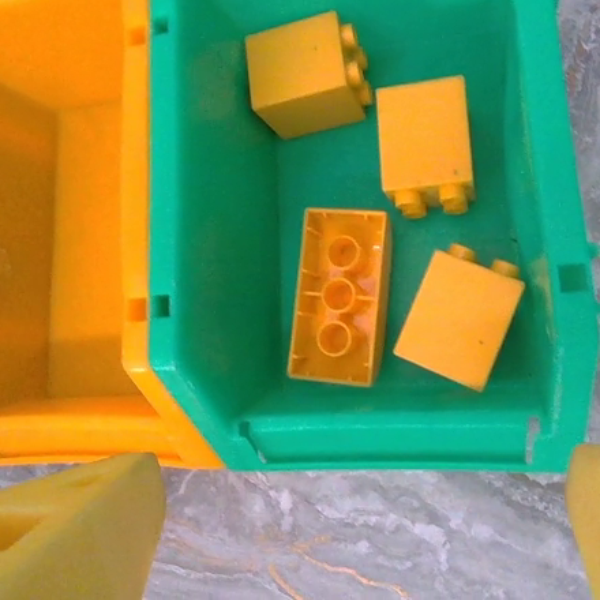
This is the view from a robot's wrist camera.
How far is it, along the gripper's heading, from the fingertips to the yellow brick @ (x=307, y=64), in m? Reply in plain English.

In the gripper's forward direction, the gap from the tips to the yellow brick @ (x=307, y=64) measures 0.145 meters.

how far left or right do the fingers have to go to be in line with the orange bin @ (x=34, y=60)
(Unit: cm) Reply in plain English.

The off-center distance of the orange bin @ (x=34, y=60) from the gripper centerline is 13.6 centimeters to the left.

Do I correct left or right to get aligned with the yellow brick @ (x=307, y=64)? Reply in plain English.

Aligning the TCP with the yellow brick @ (x=307, y=64) requires a shift to the left.

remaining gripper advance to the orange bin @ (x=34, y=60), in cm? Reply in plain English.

Measured along the approach axis, the fingertips are short of the orange bin @ (x=34, y=60) by 16.8 centimeters.

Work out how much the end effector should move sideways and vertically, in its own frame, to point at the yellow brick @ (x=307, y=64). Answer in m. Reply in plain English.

To center the yellow brick @ (x=307, y=64) on the tool axis, the gripper moves 0.020 meters to the left and 0.058 meters up.

